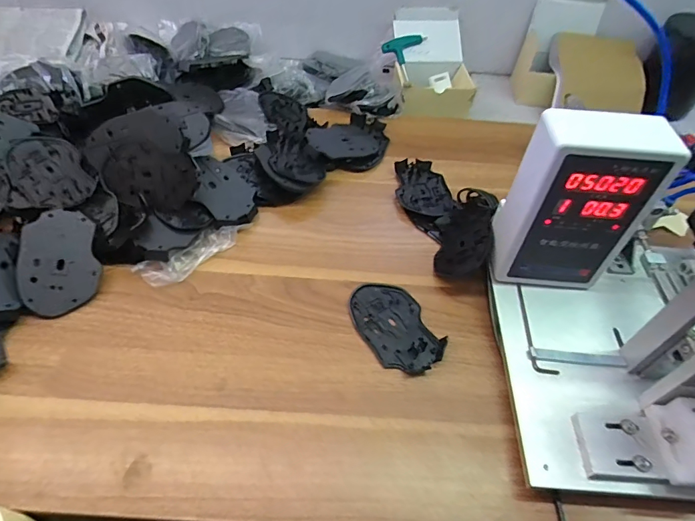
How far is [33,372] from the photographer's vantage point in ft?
1.376

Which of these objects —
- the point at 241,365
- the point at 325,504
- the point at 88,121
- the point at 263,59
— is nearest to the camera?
the point at 325,504

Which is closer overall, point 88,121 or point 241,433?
point 241,433

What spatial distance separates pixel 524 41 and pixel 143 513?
0.881 metres

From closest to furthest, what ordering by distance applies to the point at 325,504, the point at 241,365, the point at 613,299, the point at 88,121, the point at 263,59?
1. the point at 325,504
2. the point at 241,365
3. the point at 613,299
4. the point at 88,121
5. the point at 263,59

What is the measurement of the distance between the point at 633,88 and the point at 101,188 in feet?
2.740

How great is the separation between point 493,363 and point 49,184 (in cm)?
53.3

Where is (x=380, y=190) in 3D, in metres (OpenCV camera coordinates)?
(0.045, -0.095, 0.608)

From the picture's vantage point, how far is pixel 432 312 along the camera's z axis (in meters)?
0.484

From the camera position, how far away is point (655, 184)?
0.372 m

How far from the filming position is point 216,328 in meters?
0.456

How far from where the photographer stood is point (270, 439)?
1.291 ft

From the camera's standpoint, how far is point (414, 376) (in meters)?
0.437

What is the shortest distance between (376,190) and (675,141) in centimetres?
33.6

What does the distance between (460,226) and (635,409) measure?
250mm

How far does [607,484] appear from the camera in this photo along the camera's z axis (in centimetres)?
36.2

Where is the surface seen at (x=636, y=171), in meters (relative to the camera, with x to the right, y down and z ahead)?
(0.233, -0.072, 0.359)

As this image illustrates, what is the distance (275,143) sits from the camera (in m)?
0.615

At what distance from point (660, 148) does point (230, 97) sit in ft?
1.864

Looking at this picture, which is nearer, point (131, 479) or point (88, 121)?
point (131, 479)

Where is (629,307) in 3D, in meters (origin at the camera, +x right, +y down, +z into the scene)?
(0.307, 0.051, 0.483)

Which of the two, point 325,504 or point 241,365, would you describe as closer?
point 325,504

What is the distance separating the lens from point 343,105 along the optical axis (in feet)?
2.422
